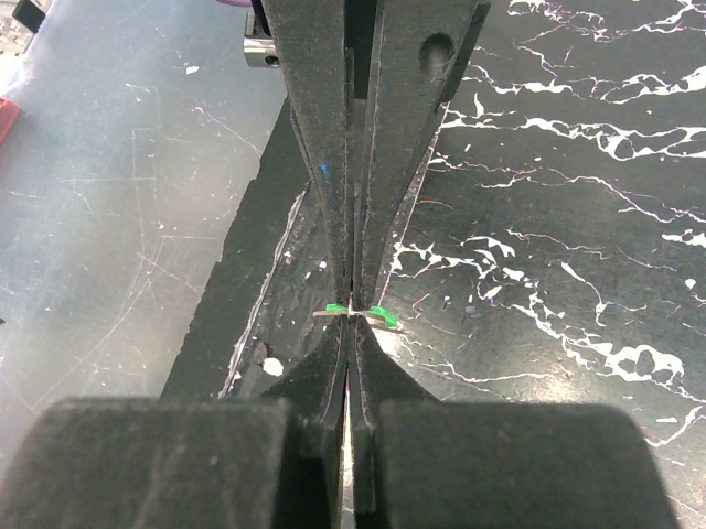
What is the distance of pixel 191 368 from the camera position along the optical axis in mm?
360

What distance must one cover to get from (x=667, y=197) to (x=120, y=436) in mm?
366

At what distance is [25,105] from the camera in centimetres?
50.9

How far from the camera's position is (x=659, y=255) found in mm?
293

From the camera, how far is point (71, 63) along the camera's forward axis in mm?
508

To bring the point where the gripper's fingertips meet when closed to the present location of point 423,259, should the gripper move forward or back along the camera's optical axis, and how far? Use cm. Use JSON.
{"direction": "forward", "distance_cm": 18.6}

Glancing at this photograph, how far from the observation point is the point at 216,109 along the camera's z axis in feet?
1.41

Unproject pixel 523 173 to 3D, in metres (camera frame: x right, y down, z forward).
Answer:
(0.131, -0.074, 0.333)

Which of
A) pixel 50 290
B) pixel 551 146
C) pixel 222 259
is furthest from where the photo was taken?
pixel 50 290

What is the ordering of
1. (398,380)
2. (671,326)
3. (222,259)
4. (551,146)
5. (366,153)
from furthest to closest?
1. (222,259)
2. (551,146)
3. (671,326)
4. (366,153)
5. (398,380)

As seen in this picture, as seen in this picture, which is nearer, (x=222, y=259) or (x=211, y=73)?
(x=222, y=259)

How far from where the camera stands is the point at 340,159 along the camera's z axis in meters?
0.11

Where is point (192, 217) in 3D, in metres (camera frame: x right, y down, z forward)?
(-0.150, -0.048, 0.401)

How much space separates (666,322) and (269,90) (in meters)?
0.38

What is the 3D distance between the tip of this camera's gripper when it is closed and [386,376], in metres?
0.06

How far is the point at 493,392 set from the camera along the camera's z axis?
0.975 feet

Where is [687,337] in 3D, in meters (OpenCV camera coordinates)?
(0.216, 0.045, 0.276)

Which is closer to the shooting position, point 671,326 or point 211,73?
point 671,326

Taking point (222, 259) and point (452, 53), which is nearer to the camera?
point (452, 53)

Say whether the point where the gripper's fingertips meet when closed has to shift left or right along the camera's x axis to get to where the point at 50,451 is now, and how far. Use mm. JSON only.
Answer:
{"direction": "left", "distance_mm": 20}

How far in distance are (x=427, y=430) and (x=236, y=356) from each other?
0.34 metres

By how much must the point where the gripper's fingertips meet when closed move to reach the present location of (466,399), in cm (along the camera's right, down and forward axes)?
(8.0, 7.1, 15.2)

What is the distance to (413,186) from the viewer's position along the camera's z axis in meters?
0.35

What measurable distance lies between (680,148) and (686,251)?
78 millimetres

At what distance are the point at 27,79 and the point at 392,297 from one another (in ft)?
1.74

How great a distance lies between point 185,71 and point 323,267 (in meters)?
0.28

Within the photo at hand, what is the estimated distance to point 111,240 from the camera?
0.42 metres
